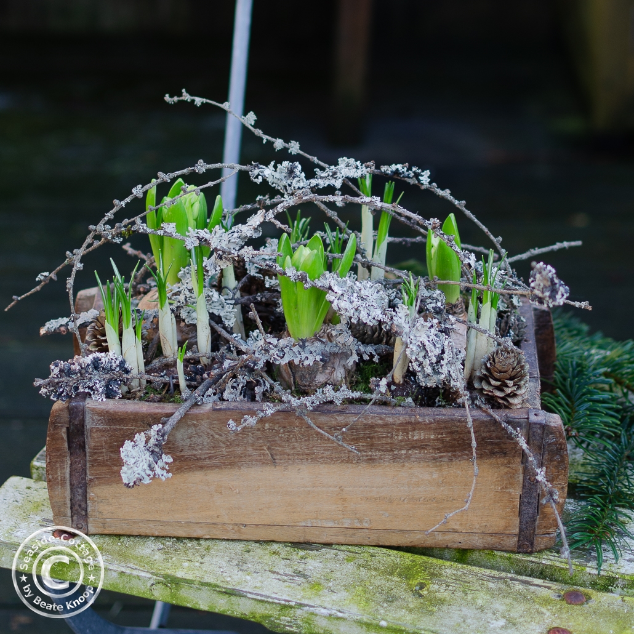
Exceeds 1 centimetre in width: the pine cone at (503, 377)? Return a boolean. true
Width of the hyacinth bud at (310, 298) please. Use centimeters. 3.8
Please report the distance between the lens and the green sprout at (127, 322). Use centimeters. 68.3
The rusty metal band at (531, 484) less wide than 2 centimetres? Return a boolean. true
